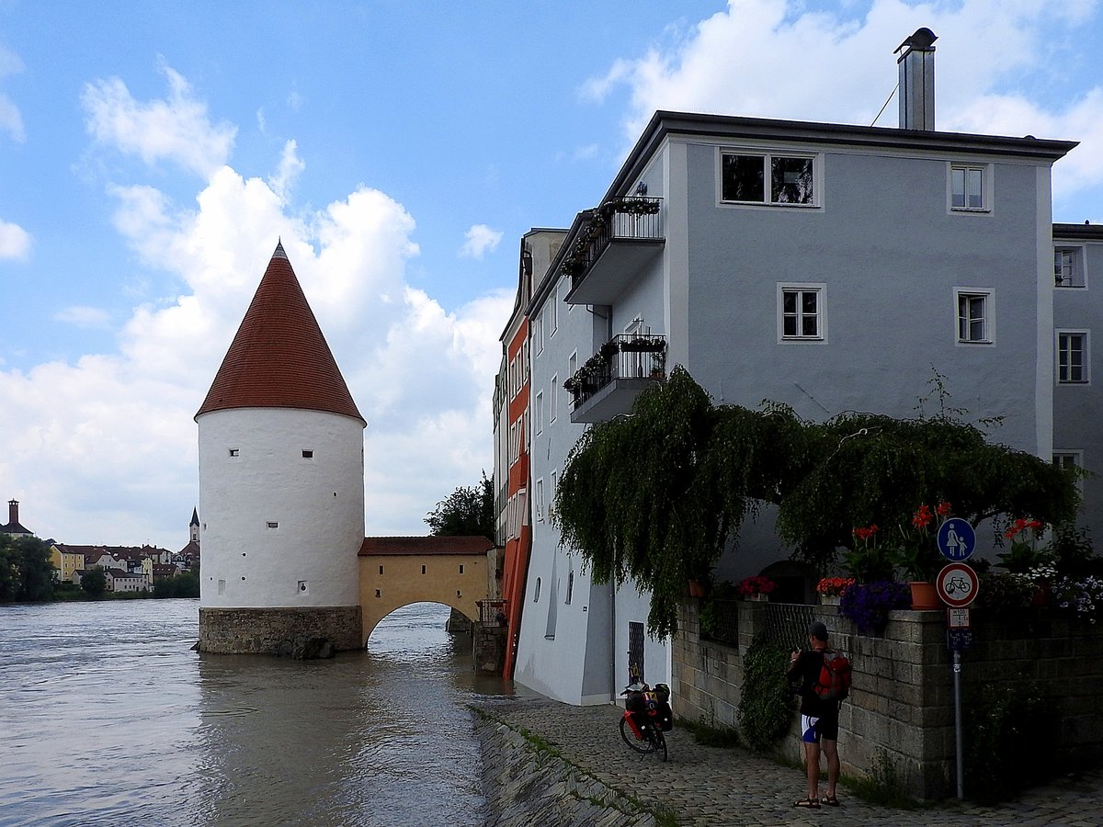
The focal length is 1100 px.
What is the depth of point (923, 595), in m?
9.273
